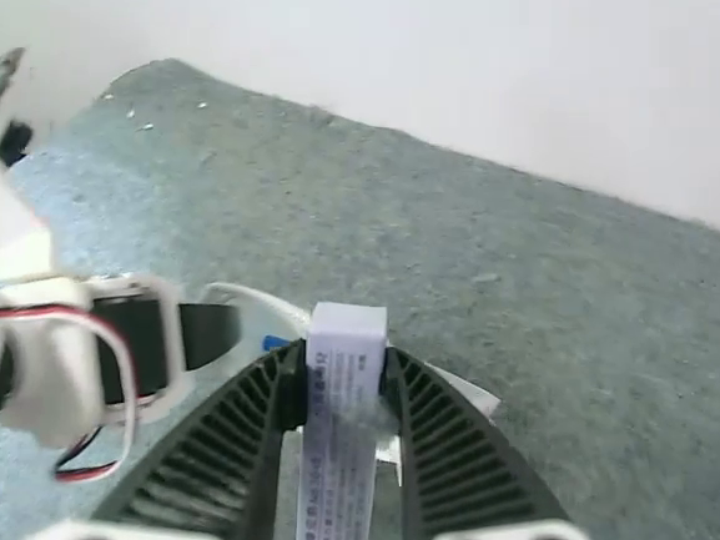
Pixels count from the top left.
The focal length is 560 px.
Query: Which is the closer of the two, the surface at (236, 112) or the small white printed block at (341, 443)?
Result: The small white printed block at (341, 443)
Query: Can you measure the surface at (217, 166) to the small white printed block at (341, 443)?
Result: 57.1 cm
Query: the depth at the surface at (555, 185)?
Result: 56.9 cm
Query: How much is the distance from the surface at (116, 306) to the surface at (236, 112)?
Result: 58.3 cm
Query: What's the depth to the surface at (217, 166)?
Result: 65.6 cm
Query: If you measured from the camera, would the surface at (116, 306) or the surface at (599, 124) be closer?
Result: The surface at (116, 306)
